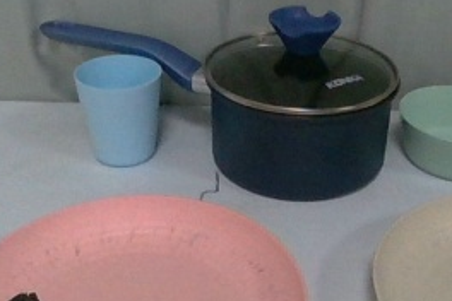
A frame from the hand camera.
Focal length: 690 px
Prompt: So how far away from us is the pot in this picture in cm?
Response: 57.2cm

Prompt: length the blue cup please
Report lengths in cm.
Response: 10.2cm

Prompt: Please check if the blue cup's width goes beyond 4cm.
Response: Yep

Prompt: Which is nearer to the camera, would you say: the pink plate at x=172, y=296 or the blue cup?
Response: The pink plate

